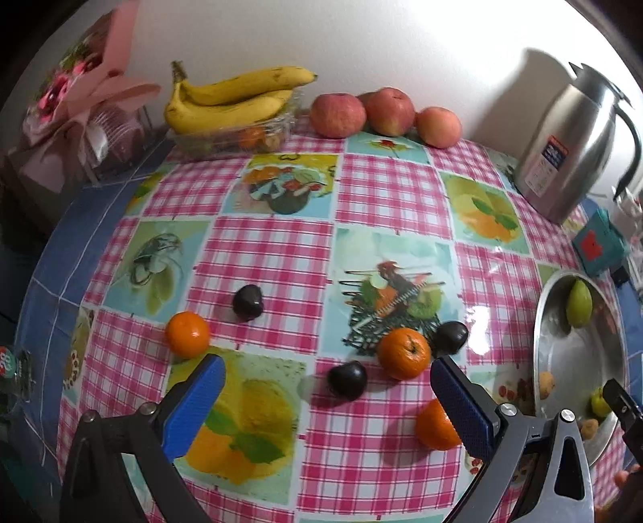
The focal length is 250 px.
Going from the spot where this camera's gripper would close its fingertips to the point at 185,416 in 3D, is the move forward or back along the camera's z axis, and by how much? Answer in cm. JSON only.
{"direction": "back", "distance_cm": 6.3}

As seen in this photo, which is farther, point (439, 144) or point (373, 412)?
point (439, 144)

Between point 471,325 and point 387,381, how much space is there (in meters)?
0.091

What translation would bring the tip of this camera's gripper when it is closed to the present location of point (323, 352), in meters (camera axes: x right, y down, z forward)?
(-0.001, 0.017, 0.050)

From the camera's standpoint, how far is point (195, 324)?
0.533ft

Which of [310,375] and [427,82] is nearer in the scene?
[310,375]

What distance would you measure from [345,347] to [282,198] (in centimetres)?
16.4

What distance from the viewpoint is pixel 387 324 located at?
0.624ft

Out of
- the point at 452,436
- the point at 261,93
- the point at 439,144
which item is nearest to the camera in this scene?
the point at 452,436

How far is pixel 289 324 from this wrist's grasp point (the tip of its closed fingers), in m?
0.066

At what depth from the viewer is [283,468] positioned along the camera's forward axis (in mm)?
138

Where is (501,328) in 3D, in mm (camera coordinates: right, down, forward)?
(164, 43, 185)

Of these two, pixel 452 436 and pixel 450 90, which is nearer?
pixel 452 436

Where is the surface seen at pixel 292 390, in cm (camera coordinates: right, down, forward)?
(-2.4, 7.8, 16.7)

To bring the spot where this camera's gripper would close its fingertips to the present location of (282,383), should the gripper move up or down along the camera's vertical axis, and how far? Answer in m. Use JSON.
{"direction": "down", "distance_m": 0.039}

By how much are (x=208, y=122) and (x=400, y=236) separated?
0.274 meters

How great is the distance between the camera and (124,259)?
0.218 meters

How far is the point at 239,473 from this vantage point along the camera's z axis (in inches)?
5.26

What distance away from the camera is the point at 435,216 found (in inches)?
9.42

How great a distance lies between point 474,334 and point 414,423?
92 mm

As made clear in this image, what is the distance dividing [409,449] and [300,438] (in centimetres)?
8.1

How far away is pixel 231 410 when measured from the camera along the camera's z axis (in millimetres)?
157

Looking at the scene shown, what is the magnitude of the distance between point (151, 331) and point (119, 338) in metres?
0.046

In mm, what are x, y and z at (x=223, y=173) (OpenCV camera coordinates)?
(-130, -140, 272)

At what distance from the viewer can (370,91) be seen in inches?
11.95

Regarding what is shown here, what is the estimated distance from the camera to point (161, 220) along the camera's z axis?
241mm

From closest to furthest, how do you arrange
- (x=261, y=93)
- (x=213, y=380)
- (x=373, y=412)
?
(x=213, y=380), (x=373, y=412), (x=261, y=93)
